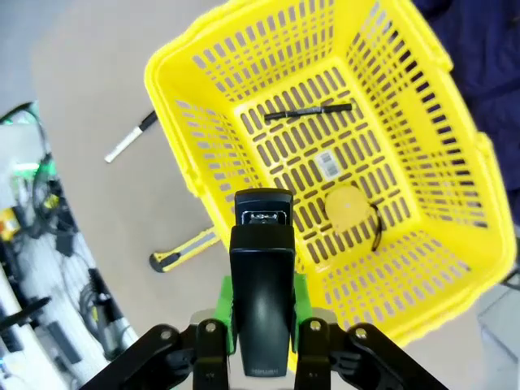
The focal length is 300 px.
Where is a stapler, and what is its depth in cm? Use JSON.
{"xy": [262, 260], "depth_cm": 11.2}
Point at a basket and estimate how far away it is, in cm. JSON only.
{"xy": [214, 150], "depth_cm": 30.1}
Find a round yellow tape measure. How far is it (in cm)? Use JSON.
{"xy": [348, 208], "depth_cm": 39.1}
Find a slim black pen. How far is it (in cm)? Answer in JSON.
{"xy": [309, 112], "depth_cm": 39.6}
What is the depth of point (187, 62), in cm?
26.4
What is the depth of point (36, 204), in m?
0.628
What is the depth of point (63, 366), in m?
0.726
